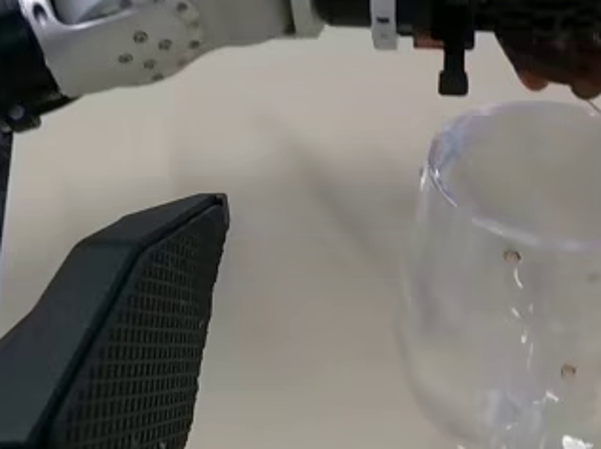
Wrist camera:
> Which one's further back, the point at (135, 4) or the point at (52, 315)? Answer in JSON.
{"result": "point at (135, 4)"}
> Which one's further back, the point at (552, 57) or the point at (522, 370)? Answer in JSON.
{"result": "point at (552, 57)"}
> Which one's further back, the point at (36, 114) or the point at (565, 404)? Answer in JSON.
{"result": "point at (36, 114)"}
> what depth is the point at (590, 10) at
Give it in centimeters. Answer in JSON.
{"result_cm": 28.6}
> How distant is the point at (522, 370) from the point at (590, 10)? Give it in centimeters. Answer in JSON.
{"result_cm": 18.3}
